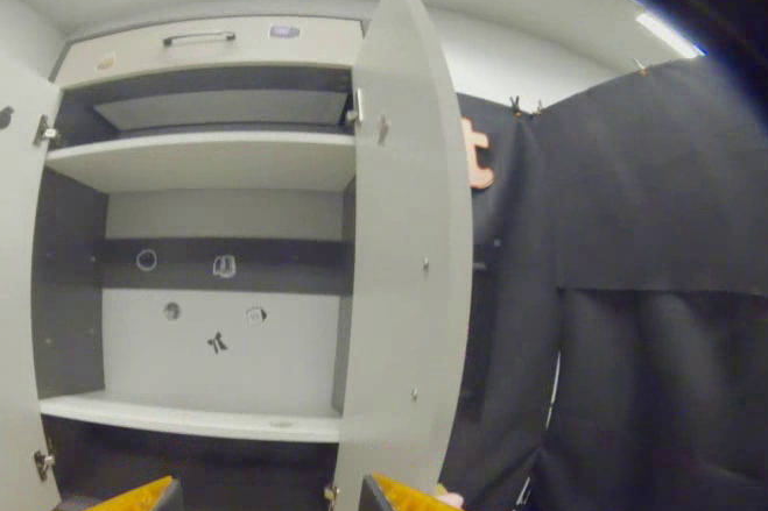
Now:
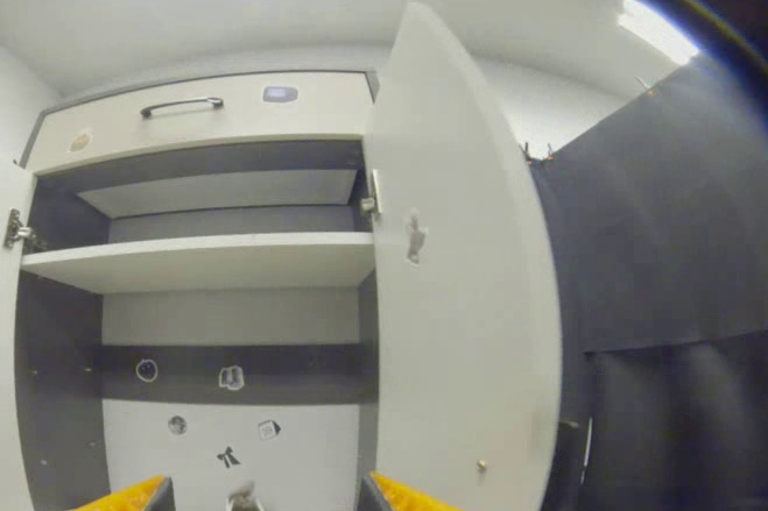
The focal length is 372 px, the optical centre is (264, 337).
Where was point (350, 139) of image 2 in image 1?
[341, 68]
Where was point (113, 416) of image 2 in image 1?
[112, 303]
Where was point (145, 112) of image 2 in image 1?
[166, 41]
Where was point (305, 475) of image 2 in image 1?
[286, 360]
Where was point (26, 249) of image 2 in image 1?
[51, 147]
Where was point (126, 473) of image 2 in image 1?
[121, 359]
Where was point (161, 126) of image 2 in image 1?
[179, 52]
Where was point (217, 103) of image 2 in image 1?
[230, 35]
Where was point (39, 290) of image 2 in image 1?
[57, 183]
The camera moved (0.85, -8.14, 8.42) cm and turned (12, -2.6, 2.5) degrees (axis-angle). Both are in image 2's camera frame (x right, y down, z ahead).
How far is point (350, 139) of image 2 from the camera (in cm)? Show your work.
Same point in image 1: (341, 68)
Lens distortion: too large to triangulate
Depth ≈ 39.9 cm
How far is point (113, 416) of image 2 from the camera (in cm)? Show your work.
Same point in image 1: (112, 303)
Lens distortion: too large to triangulate
Depth ≈ 67.6 cm
